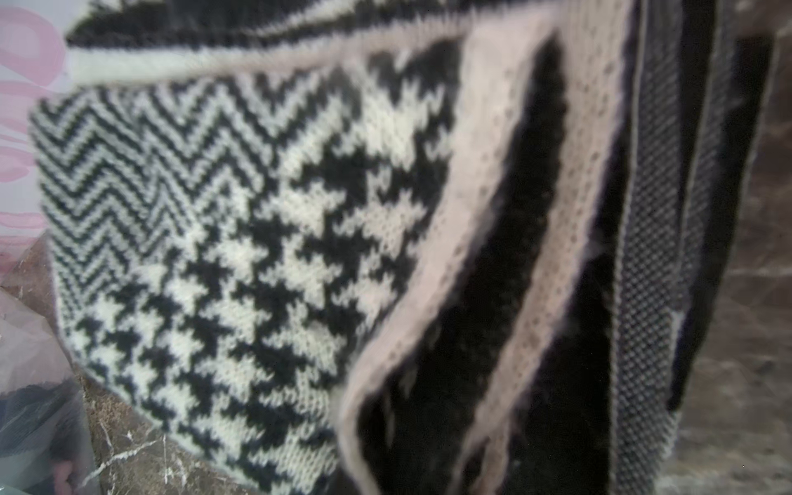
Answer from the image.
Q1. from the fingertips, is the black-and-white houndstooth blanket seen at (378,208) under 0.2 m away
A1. yes

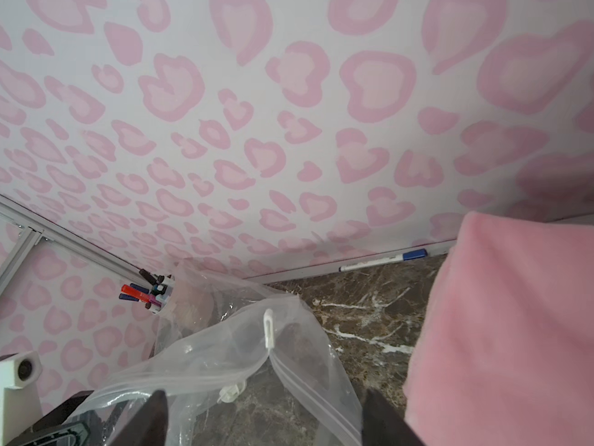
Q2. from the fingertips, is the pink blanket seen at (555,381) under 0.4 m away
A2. yes

